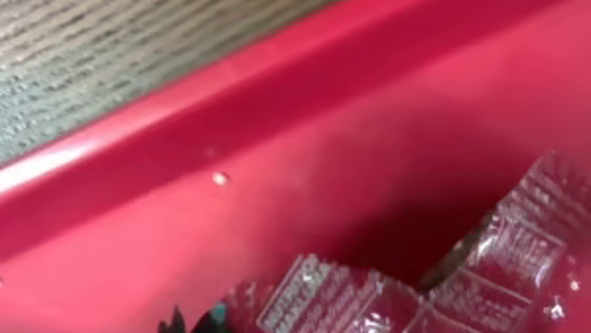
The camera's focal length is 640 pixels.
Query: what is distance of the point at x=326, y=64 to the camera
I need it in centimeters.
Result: 9.8 cm.
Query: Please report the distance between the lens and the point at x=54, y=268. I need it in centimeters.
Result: 12.7 cm.
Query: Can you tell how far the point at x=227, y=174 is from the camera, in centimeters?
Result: 11.7 cm.
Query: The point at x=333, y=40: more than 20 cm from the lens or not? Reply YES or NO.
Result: NO.
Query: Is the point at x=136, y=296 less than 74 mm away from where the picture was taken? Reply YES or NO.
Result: NO.
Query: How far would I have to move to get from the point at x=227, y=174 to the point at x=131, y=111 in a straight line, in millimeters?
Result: 23 mm.
